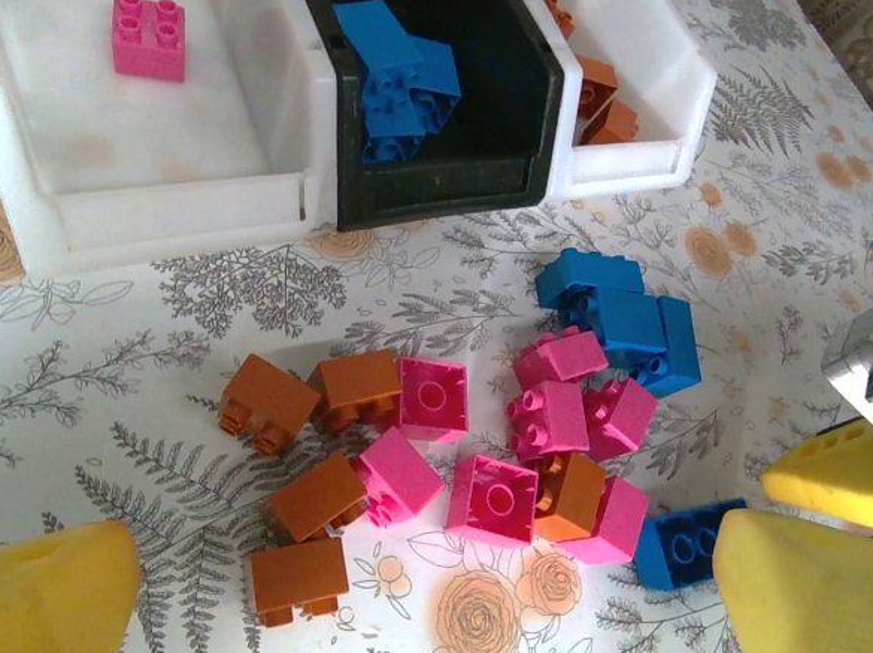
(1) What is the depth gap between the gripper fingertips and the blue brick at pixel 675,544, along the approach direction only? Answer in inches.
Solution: 5.1 inches
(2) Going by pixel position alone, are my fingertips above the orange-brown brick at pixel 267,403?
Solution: no
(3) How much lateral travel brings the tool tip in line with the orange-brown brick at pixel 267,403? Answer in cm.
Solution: left 5.6 centimeters
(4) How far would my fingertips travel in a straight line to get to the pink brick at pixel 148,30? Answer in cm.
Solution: 28.5 centimeters
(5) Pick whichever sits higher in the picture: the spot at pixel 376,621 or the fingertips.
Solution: the fingertips
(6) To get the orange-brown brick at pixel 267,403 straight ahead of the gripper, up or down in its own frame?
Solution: down
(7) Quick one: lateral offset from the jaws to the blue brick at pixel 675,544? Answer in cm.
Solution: right 11.9 centimeters
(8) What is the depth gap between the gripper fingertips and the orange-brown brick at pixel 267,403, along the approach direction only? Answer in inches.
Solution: 4.4 inches
